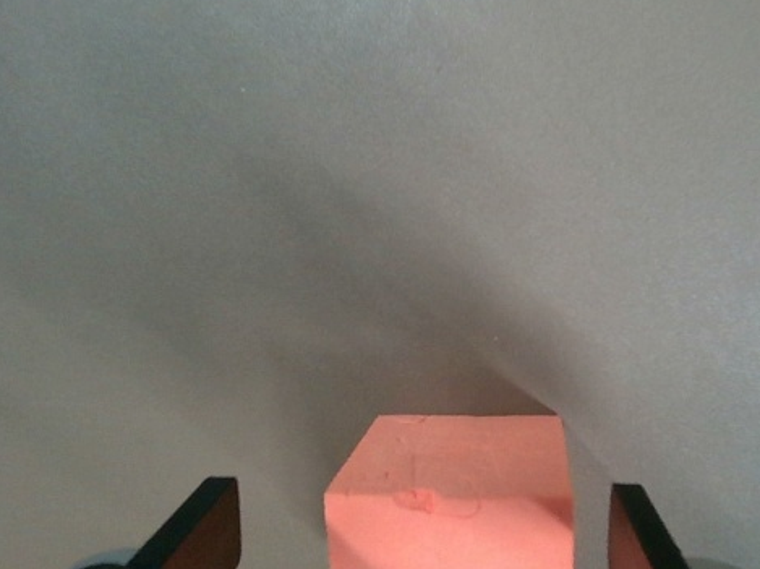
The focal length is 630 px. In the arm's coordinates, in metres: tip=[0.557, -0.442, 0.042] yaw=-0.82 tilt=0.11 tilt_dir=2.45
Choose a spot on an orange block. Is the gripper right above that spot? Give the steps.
Orange block: at (448, 509)
Where the gripper would land: (425, 518)
Gap right in the image ~ 0.007 m
Gap up in the image ~ 0.009 m
Image right, in the arm's axes = (cos(yaw), sin(yaw)) = (cos(-0.82), sin(-0.82)) = (0.682, -0.731)
Image up, in the arm's axes = (-sin(yaw), cos(yaw)) = (0.731, 0.682)
Move = gap right * image right + gap up * image up = 0.007 * (0.682, -0.731) + 0.009 * (0.731, 0.682) = (0.011, 0.001) m
Goal = tip + move = (0.557, -0.442) + (0.011, 0.001) = (0.568, -0.441) m
Distance to move = sqrt(0.011**2 + 0.001**2) = 0.011 m
Lined up (within 0.02 m)? 0.011 < 0.02, so yes
